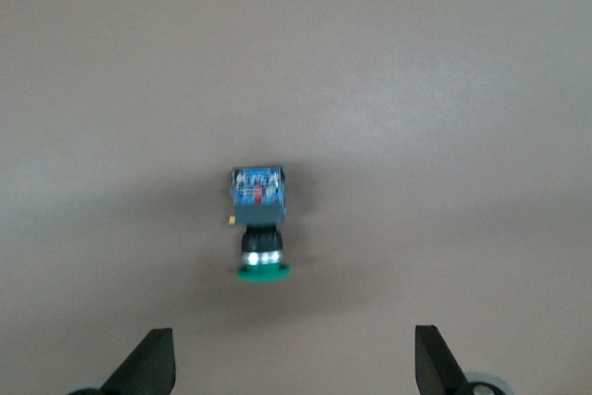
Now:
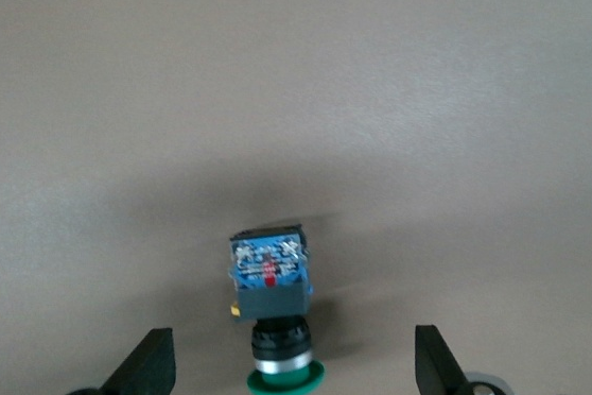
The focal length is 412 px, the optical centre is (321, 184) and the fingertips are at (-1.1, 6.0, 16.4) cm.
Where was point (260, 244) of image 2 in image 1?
[253, 174]
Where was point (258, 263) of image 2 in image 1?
[250, 188]
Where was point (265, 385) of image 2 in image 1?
[248, 270]
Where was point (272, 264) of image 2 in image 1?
[260, 188]
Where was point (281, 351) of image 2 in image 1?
[261, 247]
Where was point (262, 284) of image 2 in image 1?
[252, 201]
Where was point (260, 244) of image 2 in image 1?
[253, 174]
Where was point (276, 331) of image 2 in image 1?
[259, 233]
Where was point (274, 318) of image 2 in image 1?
[258, 224]
